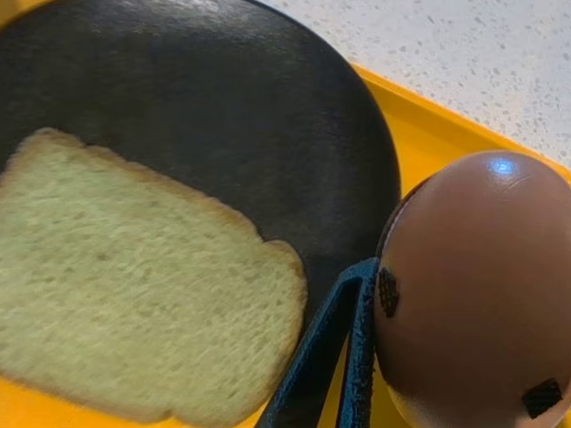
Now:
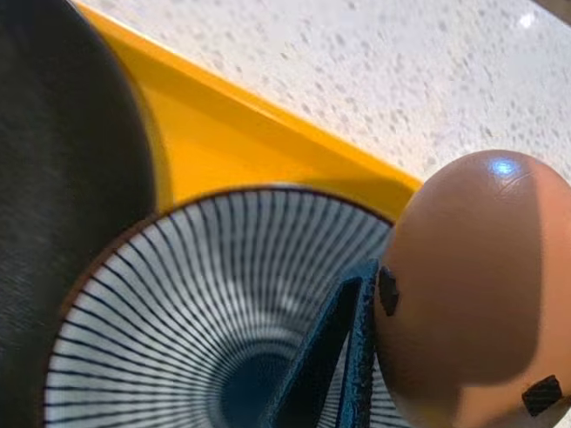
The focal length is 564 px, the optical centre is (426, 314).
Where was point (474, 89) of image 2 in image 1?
out of view
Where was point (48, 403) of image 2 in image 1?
hidden
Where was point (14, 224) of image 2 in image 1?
[318, 196]
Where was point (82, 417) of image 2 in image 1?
hidden
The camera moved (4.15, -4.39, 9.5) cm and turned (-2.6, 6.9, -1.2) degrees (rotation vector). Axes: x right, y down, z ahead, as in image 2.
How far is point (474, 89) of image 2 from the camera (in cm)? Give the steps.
Match in image 1: out of view, so can't triangulate
Depth by eye ≈ 25.9 cm
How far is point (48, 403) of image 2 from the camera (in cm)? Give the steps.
Match in image 1: hidden, so can't triangulate
Depth by eye ≈ 13.0 cm
